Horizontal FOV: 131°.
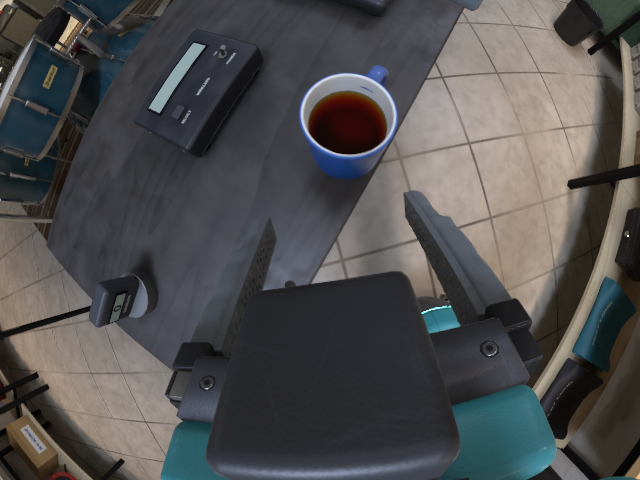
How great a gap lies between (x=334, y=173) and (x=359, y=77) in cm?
10.0

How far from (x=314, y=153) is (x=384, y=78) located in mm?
107

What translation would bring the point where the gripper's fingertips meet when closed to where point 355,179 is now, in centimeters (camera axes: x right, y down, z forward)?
(2.8, -5.2, 13.4)

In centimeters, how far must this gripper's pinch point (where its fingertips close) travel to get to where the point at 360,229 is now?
84.1

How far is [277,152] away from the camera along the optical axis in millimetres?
307

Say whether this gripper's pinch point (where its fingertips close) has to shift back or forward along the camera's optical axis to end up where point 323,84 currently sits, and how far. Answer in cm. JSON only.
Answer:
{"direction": "forward", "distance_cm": 4.3}

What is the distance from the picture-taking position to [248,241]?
0.143 m

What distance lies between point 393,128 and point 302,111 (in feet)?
0.243

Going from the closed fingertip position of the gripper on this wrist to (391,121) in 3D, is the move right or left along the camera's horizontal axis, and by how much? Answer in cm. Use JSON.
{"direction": "right", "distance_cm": 4.8}

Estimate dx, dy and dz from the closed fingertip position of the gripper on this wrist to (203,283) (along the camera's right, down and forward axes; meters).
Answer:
(-0.152, 0.067, 0.148)

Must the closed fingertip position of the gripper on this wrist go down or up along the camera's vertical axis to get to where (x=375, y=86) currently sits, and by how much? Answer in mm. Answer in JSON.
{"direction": "up", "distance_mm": 114}

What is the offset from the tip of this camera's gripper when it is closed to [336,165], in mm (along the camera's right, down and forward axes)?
(3, -50, 68)

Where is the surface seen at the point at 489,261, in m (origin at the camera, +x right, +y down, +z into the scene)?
(0.672, 0.085, 0.967)

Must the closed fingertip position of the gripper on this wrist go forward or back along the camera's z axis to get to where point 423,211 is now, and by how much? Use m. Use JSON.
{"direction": "back", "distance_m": 0.034}

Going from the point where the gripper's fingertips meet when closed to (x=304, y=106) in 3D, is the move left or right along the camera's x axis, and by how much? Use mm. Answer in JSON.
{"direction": "left", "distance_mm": 24}

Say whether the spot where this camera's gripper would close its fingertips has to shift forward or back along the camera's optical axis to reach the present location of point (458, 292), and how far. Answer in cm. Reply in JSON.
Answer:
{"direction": "back", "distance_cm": 8.1}

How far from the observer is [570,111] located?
0.912m

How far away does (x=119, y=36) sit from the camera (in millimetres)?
501

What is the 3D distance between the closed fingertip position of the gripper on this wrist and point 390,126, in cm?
10.4

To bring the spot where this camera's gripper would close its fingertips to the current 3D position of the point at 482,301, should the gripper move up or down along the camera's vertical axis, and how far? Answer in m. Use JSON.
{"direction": "down", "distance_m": 0.034}
